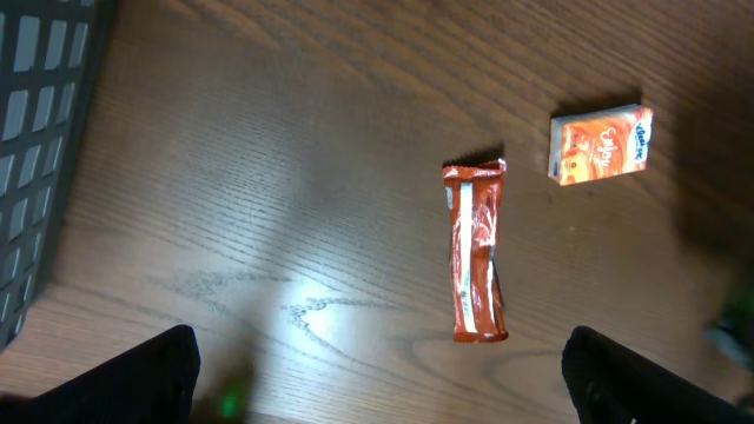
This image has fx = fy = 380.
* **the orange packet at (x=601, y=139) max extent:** 7.5 centimeters
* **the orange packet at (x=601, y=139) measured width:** 5.2 centimeters
